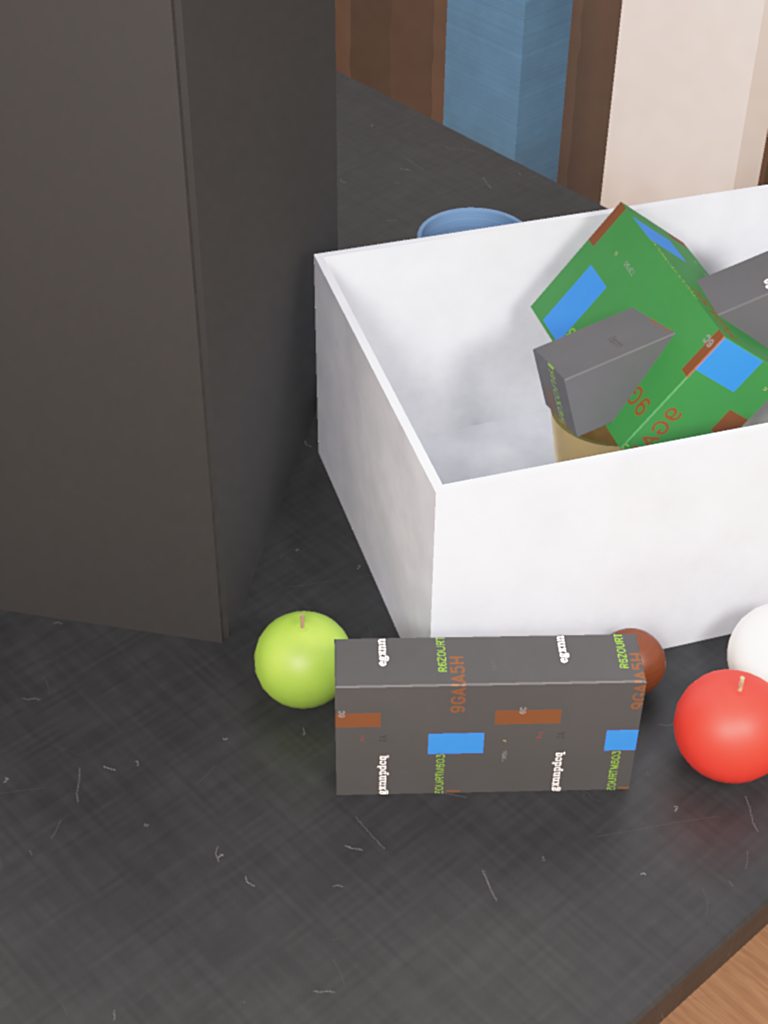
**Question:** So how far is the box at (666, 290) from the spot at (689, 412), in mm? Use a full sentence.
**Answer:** From the box at (666, 290) to the spot at (689, 412) it is 81 mm.

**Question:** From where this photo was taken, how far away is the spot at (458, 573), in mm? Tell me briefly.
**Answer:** The depth of the spot at (458, 573) is 942 mm.

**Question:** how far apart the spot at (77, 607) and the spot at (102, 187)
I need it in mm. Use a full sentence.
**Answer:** The vector from the spot at (77, 607) to the spot at (102, 187) has a length of 318 mm.

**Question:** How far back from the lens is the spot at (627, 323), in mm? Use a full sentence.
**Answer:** From the viewpoint of this photo, the spot at (627, 323) is 1025 mm away.

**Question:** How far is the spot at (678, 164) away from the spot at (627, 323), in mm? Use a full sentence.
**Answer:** From the spot at (678, 164) to the spot at (627, 323) it is 1457 mm.

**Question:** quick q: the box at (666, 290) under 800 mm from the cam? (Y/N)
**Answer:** N.

